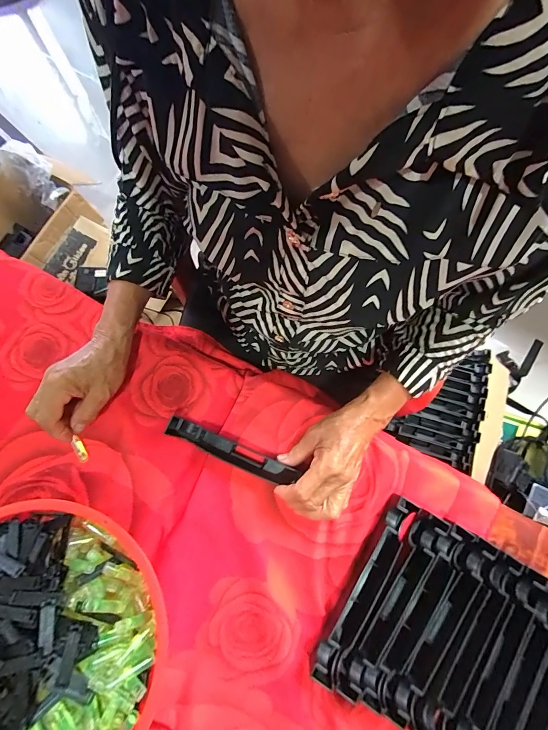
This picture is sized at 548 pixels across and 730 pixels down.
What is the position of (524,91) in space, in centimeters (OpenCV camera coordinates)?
(11.0, -12.0, 14.4)

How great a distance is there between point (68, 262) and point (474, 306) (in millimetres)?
886

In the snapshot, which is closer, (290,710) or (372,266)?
(372,266)

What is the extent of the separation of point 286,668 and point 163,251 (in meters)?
0.49

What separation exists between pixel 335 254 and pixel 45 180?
909 mm

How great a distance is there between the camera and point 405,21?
139 mm

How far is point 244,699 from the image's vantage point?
34.3cm

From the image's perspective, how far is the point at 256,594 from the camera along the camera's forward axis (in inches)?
14.23

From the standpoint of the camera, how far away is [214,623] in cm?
35.7

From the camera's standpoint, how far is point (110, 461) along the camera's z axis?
395 millimetres

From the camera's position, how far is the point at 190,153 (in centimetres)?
24.0

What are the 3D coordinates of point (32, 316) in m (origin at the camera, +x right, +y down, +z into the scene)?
(-0.333, -0.067, 0.452)

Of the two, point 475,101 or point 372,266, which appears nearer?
point 475,101

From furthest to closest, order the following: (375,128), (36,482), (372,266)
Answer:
1. (36,482)
2. (372,266)
3. (375,128)

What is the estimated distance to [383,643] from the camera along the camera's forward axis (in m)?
0.33

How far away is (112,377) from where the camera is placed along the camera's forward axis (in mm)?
364

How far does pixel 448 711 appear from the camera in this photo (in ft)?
1.04

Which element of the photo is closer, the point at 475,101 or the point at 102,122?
the point at 475,101

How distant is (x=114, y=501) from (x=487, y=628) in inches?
16.51

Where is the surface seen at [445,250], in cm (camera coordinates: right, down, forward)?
(12.0, -8.0, 23.0)

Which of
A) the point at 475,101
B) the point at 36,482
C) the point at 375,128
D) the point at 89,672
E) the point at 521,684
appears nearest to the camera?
the point at 475,101

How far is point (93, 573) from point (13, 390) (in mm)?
262

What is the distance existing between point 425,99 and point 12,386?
1.709ft
